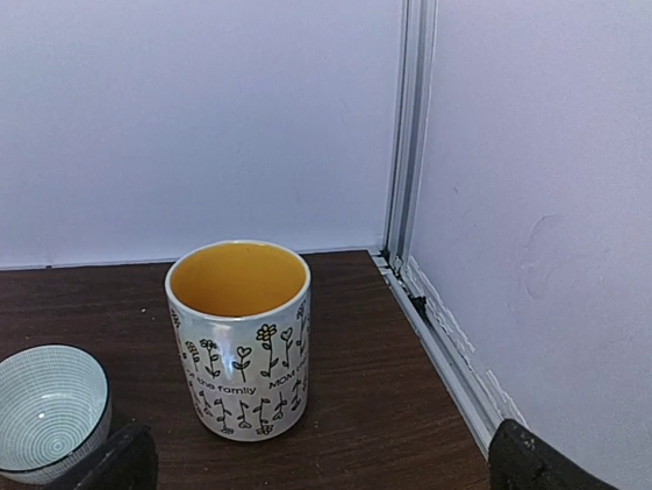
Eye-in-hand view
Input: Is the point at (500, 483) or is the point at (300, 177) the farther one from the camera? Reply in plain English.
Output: Between the point at (500, 483) and the point at (300, 177), the greater distance from the camera belongs to the point at (300, 177).
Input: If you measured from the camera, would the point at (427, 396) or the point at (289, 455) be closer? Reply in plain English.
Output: In the depth comparison of the point at (427, 396) and the point at (289, 455), the closer one is the point at (289, 455).
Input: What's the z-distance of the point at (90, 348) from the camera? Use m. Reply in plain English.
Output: Relative to the camera, the point at (90, 348) sits at a depth of 0.320 meters.
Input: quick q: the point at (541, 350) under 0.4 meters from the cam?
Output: yes
